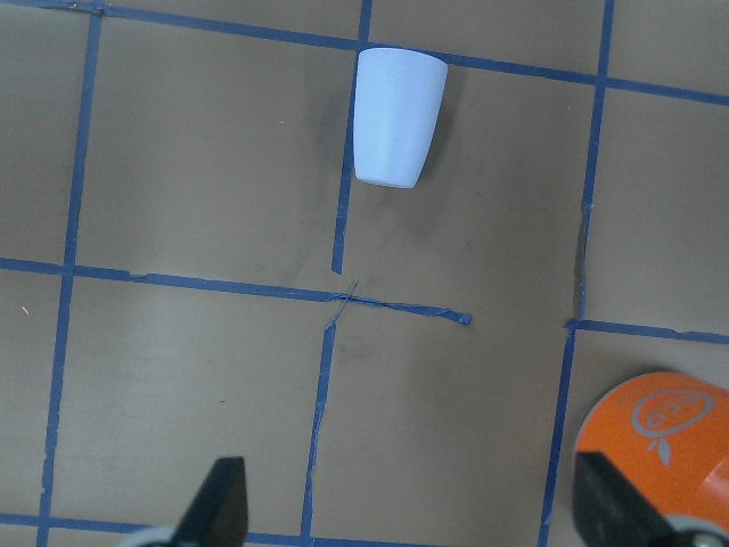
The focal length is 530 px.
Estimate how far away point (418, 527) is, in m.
0.520
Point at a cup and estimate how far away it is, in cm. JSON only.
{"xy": [401, 82], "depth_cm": 43.2}
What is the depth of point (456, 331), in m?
0.518
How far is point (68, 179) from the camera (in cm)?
48.4
